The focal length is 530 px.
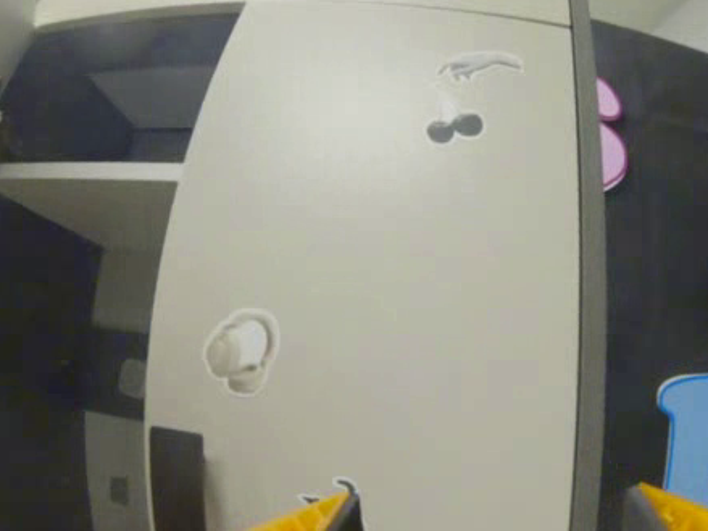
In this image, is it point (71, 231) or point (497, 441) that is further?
point (71, 231)

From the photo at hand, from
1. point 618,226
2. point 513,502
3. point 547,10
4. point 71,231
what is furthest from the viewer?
point 618,226

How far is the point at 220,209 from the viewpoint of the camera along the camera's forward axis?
304 mm

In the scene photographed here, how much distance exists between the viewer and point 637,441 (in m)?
0.61

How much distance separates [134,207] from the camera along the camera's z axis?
15.86 inches

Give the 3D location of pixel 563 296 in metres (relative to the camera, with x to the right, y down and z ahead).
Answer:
(0.120, 0.020, 0.278)

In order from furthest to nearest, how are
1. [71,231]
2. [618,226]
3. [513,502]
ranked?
[618,226], [71,231], [513,502]

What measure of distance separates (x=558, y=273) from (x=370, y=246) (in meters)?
0.11

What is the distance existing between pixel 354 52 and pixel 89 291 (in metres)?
0.43

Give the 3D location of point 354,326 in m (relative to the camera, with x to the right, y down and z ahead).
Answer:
(-0.001, 0.038, 0.281)

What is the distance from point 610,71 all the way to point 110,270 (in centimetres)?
79.6

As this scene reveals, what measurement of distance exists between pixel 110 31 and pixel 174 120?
195mm

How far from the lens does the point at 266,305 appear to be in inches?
11.28

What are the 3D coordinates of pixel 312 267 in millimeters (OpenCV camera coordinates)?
(-24, 1, 291)

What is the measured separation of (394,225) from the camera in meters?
0.29

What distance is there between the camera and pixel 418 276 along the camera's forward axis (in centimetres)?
28.6

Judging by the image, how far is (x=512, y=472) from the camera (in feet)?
0.84

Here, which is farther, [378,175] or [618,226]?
[618,226]

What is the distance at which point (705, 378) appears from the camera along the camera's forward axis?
0.61 meters

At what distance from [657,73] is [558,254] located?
2.210ft

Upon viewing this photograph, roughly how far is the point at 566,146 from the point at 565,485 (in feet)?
0.78

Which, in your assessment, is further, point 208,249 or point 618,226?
point 618,226

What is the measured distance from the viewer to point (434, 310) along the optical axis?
0.28 metres
